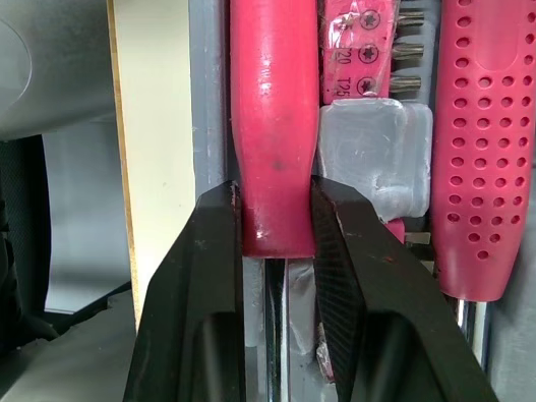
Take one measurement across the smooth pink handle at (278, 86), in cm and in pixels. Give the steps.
Actual size ≈ 2.1 cm
Edges: (230, 86), (318, 86)
Size in pixels = 318 - 230 = 88 px
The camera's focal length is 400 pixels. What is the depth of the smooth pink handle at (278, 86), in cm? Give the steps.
Depth = focal length * actual size / size in pixels = 400 * 2.1 / 88 = 9.5 cm
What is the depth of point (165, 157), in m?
0.128
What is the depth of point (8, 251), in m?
0.267
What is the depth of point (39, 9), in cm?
22.4
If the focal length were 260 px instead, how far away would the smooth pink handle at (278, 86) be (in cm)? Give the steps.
Depth = focal length * actual size / size in pixels = 260 * 2.1 / 88 = 6.2 cm
